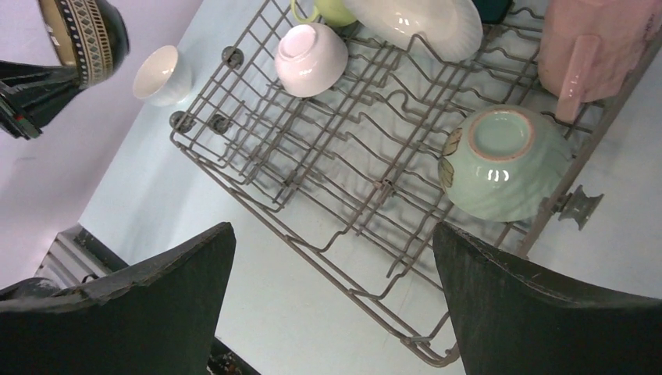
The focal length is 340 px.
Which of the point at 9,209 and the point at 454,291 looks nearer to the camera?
the point at 454,291

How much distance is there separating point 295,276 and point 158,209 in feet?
1.030

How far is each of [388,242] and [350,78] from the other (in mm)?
244

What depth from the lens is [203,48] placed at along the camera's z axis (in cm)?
68.9

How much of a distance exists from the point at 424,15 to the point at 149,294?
15.94 inches

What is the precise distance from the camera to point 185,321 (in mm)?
101

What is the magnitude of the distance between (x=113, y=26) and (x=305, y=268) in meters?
0.335

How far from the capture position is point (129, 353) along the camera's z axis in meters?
0.075

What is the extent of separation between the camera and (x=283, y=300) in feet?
1.338

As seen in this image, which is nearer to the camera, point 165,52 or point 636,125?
point 636,125

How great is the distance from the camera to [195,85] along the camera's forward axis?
65.5cm

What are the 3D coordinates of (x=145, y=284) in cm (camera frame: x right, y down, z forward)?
(-4.6, 2.4, 8.2)

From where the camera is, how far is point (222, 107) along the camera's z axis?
58.9 cm

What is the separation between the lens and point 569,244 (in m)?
0.295

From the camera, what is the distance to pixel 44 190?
665 millimetres

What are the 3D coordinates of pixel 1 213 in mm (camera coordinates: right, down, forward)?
(-623, 48, 625)

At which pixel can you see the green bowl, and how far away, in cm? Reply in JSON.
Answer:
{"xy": [503, 160], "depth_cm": 27.6}
